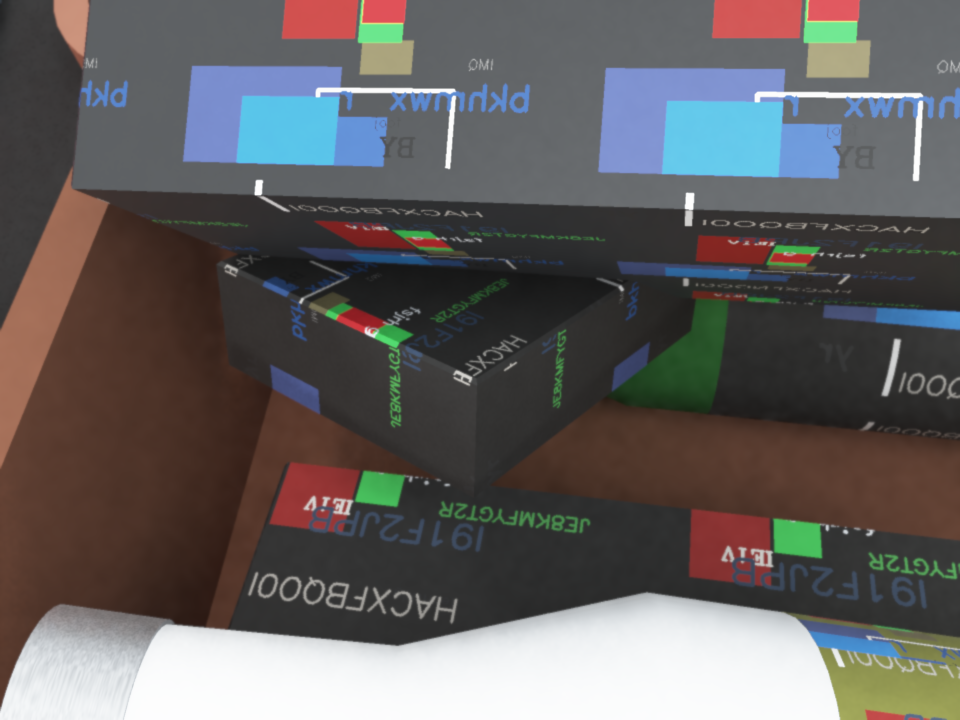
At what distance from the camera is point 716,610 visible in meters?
0.155

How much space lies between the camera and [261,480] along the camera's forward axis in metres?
0.301

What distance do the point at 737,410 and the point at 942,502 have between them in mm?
68

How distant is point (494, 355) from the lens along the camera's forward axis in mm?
181

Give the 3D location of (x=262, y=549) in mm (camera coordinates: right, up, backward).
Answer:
(-50, -43, -225)

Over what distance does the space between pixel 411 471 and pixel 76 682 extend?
16.2 centimetres

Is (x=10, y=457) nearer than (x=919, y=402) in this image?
Yes

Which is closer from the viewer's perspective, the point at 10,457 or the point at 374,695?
the point at 374,695

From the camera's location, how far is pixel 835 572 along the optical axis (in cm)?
21.5

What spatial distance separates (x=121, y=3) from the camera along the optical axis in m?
0.157

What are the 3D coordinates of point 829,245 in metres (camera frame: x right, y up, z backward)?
(0.055, 0.018, -0.155)

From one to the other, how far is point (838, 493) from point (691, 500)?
0.138 ft

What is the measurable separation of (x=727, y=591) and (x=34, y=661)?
0.451 ft

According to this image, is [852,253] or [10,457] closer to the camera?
[852,253]

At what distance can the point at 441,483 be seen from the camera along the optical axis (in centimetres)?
23.5

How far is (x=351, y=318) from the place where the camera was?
0.629ft

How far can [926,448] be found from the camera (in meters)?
0.290
